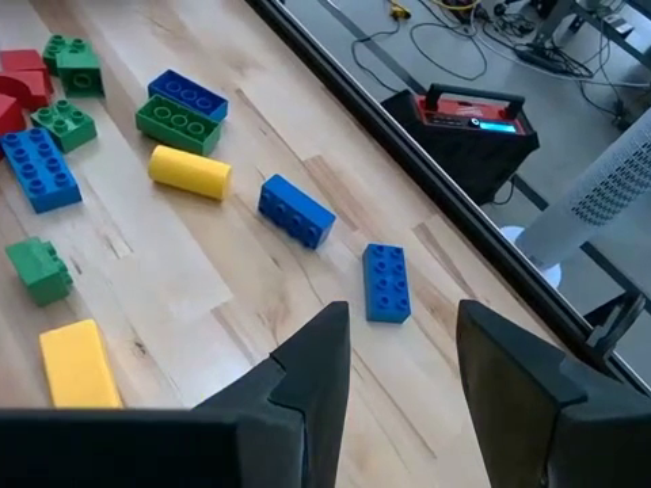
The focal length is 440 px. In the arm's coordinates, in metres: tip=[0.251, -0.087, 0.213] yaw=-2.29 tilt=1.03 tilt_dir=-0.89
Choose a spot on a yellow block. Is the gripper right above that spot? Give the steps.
Yellow block: pixel (83, 385)
Spot straight below the gripper: (278, 476)
Error right in the picture ~ -0.120 m
Error up in the picture ~ 0.033 m
Picture right, in the arm's axes = (cos(yaw), sin(yaw)) = (cos(-2.29), sin(-2.29)) = (-0.659, -0.752)
Picture up, in the arm's axes = (-sin(yaw), cos(yaw)) = (0.752, -0.659)
Move = error right * picture right + error up * picture up = -0.120 * (-0.659, -0.752) + 0.033 * (0.752, -0.659) = (0.104, 0.068) m
Target = tip + move = (0.251, -0.087) + (0.104, 0.068) = (0.355, -0.019) m
Distance to move = sqrt(0.104**2 + 0.068**2) = 0.124 m
Lined up (within 0.02 m)? 0.124 >= 0.02, so no
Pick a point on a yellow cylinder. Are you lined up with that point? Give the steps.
Yellow cylinder: pixel (182, 170)
Spot straight below the gripper: (278, 476)
Error right in the picture ~ -0.108 m
Error up in the picture ~ 0.211 m
Picture right, in the arm's axes = (cos(yaw), sin(yaw)) = (cos(-2.29), sin(-2.29)) = (-0.659, -0.752)
Picture up, in the arm's axes = (-sin(yaw), cos(yaw)) = (0.752, -0.659)
Move = error right * picture right + error up * picture up = -0.108 * (-0.659, -0.752) + 0.211 * (0.752, -0.659) = (0.230, -0.058) m
Target = tip + move = (0.251, -0.087) + (0.230, -0.058) = (0.481, -0.145) m
Distance to move = sqrt(0.230**2 + (-0.058)**2) = 0.237 m
Lined up (within 0.02 m)? 0.237 >= 0.02, so no
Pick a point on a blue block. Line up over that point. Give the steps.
Blue block: pixel (34, 156)
Spot straight below the gripper: (278, 476)
Error right in the picture ~ -0.211 m
Error up in the picture ~ 0.197 m
Picture right, in the arm's axes = (cos(yaw), sin(yaw)) = (cos(-2.29), sin(-2.29)) = (-0.659, -0.752)
Picture up, in the arm's axes = (-sin(yaw), cos(yaw)) = (0.752, -0.659)
Move = error right * picture right + error up * picture up = -0.211 * (-0.659, -0.752) + 0.197 * (0.752, -0.659) = (0.287, 0.029) m
Target = tip + move = (0.251, -0.087) + (0.287, 0.029) = (0.538, -0.058) m
Distance to move = sqrt(0.287**2 + 0.029**2) = 0.288 m
Lined up to begin with (within 0.02 m)? 0.288 >= 0.02, so no
